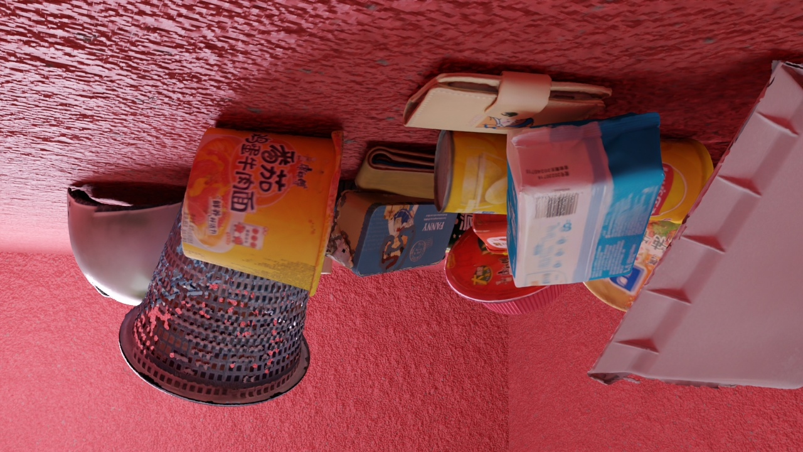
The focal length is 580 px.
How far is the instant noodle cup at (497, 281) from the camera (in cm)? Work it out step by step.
Edge pixels: (452, 246), (546, 304)
Actual span ≈ 15.1 cm
Span in pixels = √((546 − 452)² + (304 − 246)²) = 110 px
Depth = focal length × actual span / span in pixels = 580 × 15.1 / 110 = 79.6 cm
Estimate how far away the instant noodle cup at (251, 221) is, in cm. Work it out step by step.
Edge pixels: (310, 137), (310, 295)
Actual span ≈ 13.1 cm
Span in pixels = 295 − 137 = 158 px
Depth = focal length × actual span / span in pixels = 580 × 13.1 / 158 = 48.1 cm
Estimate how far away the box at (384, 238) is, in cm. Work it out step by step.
Edge pixels: (330, 233), (452, 232)
Actual span ≈ 14.5 cm
Span in pixels = √((452 − 330)² + (233 − 232)²) = 122 px
Depth = focal length × actual span / span in pixels = 580 × 14.5 / 122 = 68.9 cm
